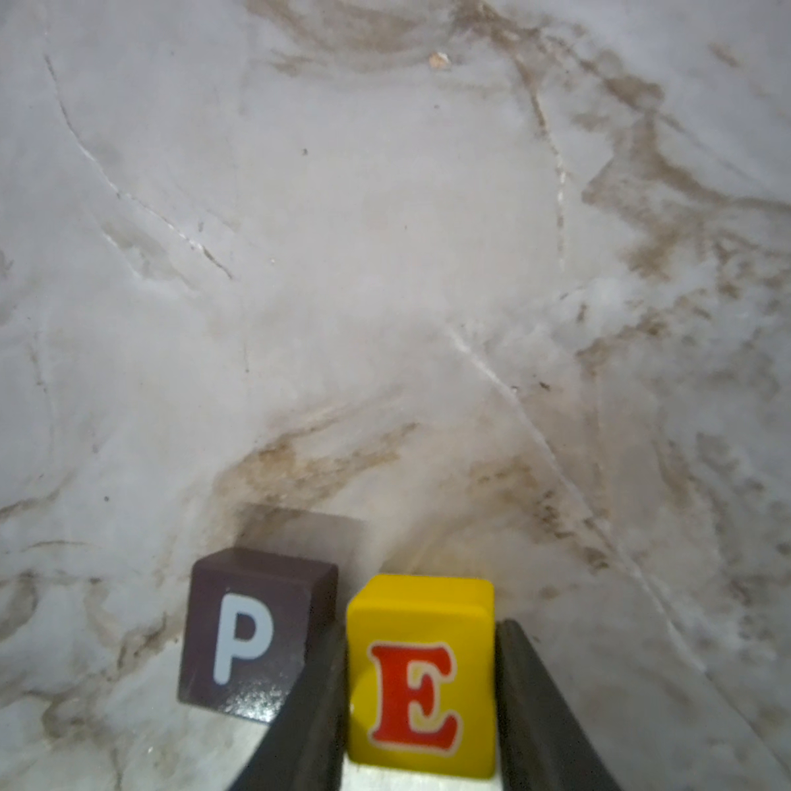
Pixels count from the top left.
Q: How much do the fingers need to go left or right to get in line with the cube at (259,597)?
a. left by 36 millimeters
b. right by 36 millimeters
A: a
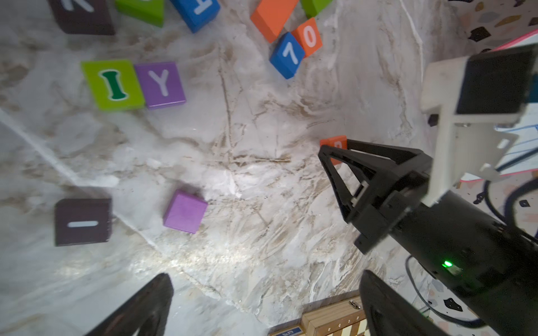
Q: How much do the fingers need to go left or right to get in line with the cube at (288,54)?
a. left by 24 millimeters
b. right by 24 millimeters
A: b
